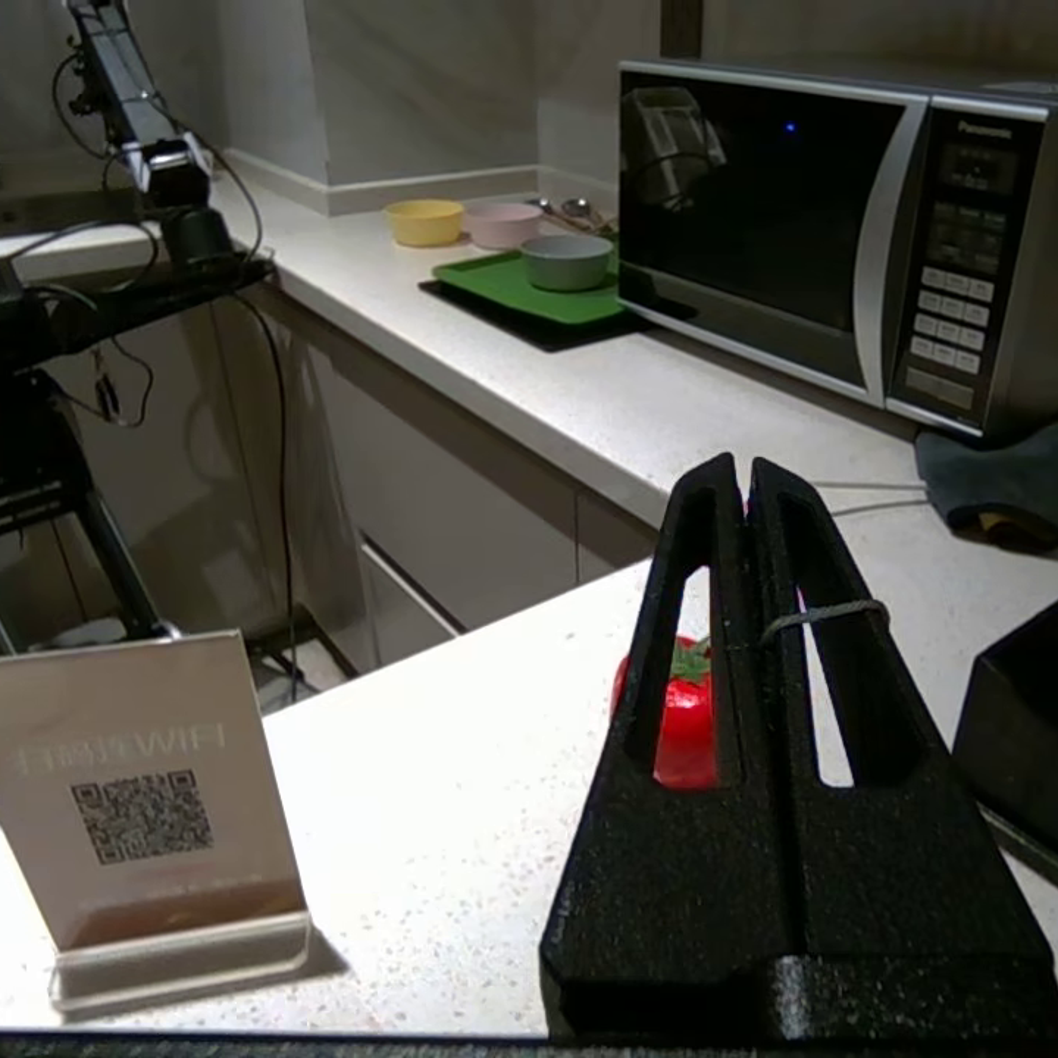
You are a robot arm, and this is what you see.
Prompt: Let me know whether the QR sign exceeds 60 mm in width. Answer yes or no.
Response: yes

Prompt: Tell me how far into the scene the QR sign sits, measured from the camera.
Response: 363 mm

